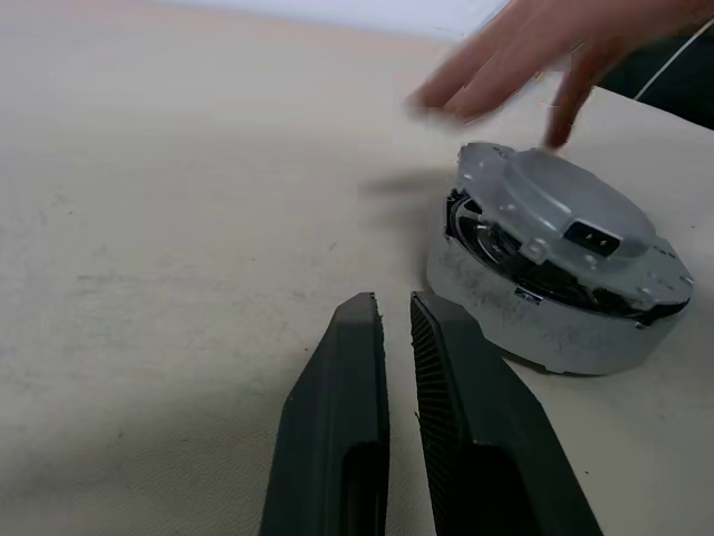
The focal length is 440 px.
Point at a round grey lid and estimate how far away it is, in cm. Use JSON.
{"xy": [562, 208], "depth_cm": 13.6}
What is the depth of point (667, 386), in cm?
15.1
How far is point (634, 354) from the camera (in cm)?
14.6
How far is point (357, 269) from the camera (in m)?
0.17
